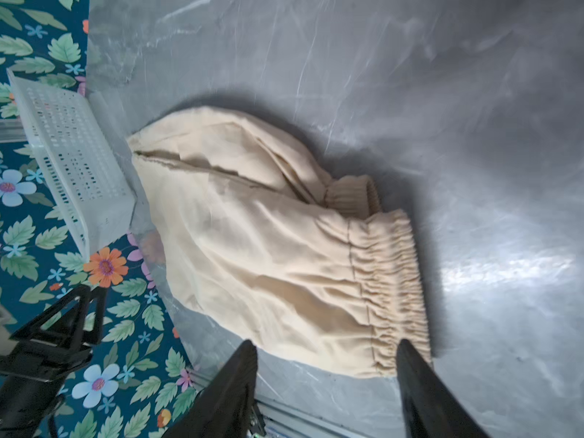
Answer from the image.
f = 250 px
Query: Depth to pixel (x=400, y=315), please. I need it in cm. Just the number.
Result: 16
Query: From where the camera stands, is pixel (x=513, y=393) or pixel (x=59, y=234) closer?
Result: pixel (x=513, y=393)
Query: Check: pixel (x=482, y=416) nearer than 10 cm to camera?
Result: No.
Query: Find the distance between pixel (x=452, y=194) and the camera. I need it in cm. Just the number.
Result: 14
